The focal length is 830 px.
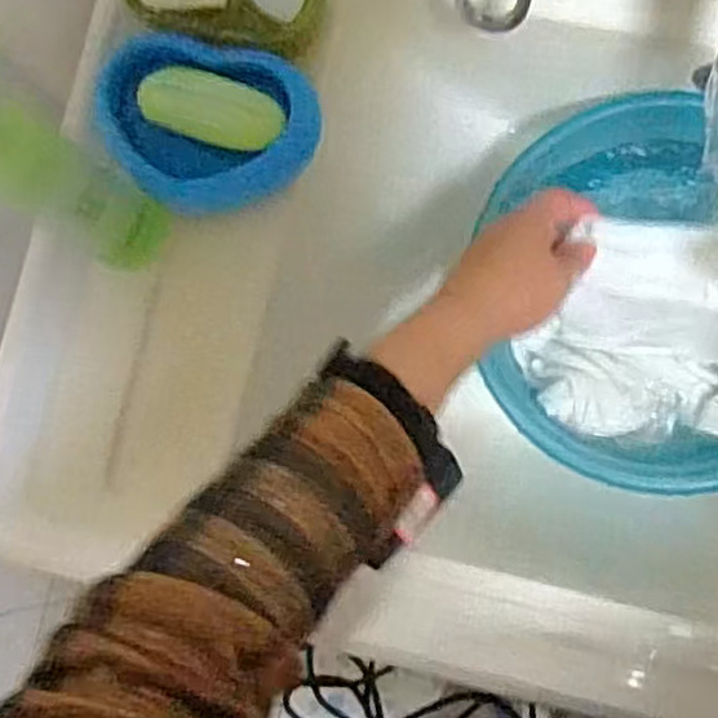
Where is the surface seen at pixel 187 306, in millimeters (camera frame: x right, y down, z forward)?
(-103, -31, 526)

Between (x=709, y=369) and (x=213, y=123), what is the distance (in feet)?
1.149

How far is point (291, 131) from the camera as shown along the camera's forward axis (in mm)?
511

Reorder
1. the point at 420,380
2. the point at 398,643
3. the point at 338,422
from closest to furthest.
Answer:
1. the point at 338,422
2. the point at 420,380
3. the point at 398,643

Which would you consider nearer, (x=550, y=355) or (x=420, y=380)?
(x=420, y=380)

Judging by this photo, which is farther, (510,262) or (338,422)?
(510,262)

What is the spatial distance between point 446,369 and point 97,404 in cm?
24.8

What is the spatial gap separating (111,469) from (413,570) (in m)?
0.195

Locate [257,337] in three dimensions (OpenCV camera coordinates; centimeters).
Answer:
(-6.0, -1.2, 52.0)

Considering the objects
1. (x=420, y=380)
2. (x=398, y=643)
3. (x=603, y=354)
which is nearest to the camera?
(x=420, y=380)

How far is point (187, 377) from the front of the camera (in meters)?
0.526

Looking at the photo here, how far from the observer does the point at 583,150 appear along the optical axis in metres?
0.544

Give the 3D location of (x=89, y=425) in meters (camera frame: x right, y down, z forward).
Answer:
(-0.162, 0.042, 0.527)

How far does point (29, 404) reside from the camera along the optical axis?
52.9 centimetres

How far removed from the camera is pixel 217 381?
0.523m

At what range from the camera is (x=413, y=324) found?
384mm

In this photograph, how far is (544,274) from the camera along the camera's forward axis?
42.2 cm

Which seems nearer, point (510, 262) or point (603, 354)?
point (510, 262)

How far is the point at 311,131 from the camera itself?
0.514 metres

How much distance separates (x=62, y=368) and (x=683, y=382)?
15.72 inches

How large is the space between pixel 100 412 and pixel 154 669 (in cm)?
28.5

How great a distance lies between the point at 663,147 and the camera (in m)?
0.539

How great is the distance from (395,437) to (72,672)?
14.6 centimetres
